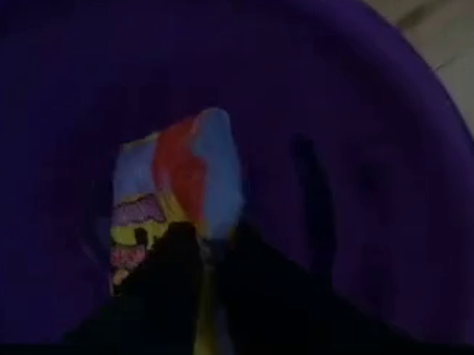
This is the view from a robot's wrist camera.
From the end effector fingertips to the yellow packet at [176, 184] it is 17 mm.
